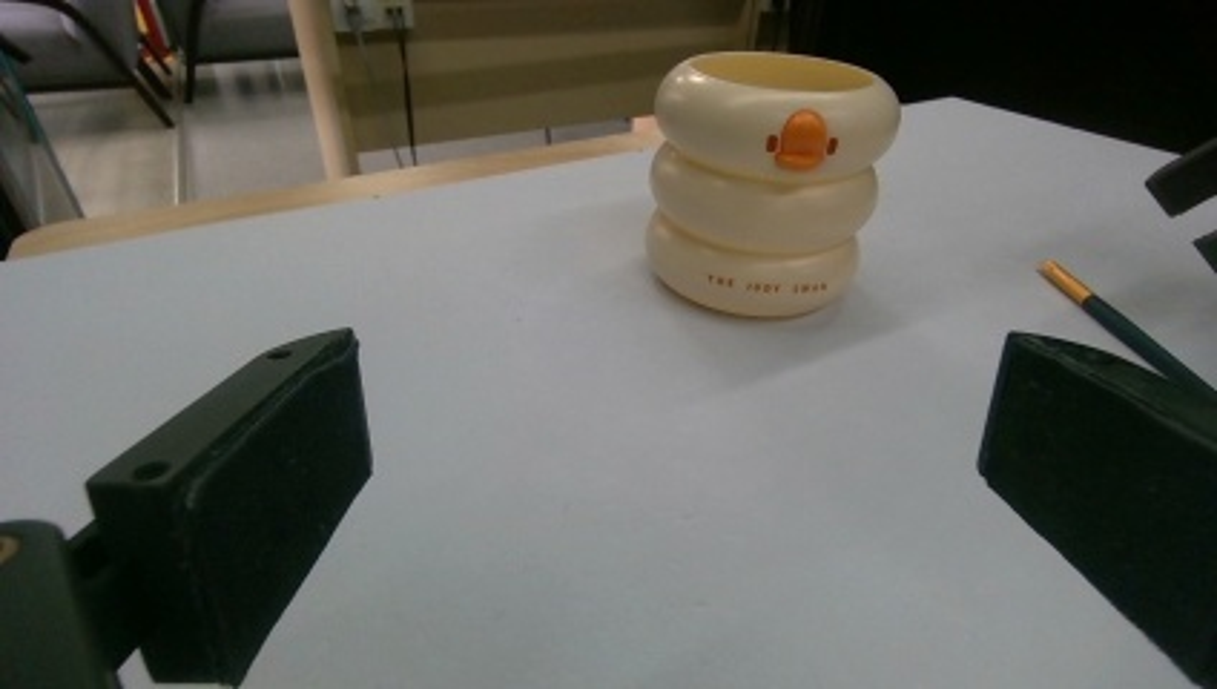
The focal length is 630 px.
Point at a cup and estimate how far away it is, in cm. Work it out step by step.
Position in the image: (776, 202)
Edges: (649, 176), (875, 193)
Apparent size = √((875 - 649)² + (193 - 176)²) = 227 px
Real size ≈ 9.8 cm
Distance = focal length · real size / apparent size = 630 · 9.8 / 227 = 27.2 cm
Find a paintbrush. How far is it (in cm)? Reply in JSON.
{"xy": [1129, 322], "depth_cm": 28.8}
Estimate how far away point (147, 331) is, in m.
0.271
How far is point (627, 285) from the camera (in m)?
0.314
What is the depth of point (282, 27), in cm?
290.9
